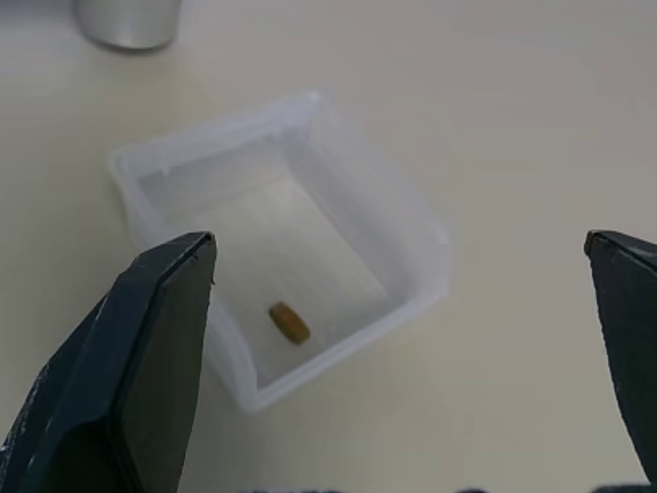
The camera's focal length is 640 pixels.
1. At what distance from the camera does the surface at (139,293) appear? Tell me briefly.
0.095 m or so.
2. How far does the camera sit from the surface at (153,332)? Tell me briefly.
It's about 0.090 m away.
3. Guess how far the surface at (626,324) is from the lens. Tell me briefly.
About 0.106 m.
